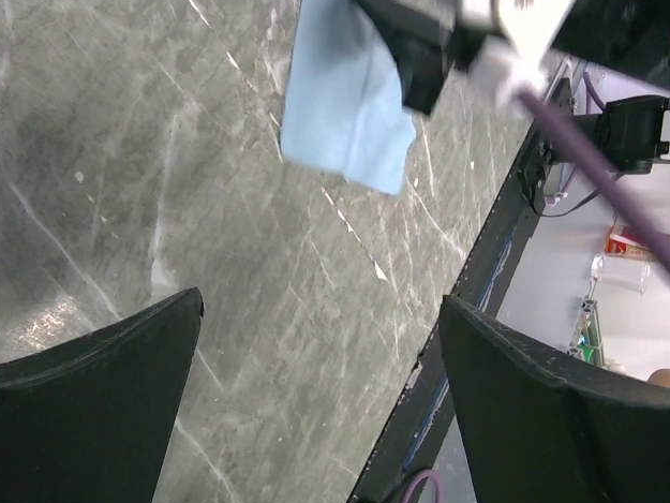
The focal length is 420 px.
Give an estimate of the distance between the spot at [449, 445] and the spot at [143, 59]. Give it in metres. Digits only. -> 0.481
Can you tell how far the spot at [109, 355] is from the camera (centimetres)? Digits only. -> 9.0
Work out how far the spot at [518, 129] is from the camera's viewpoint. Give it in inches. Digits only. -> 20.4
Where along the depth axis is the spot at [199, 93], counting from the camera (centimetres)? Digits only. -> 21.7
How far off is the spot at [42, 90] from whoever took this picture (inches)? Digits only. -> 6.6
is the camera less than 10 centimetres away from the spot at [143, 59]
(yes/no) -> No.
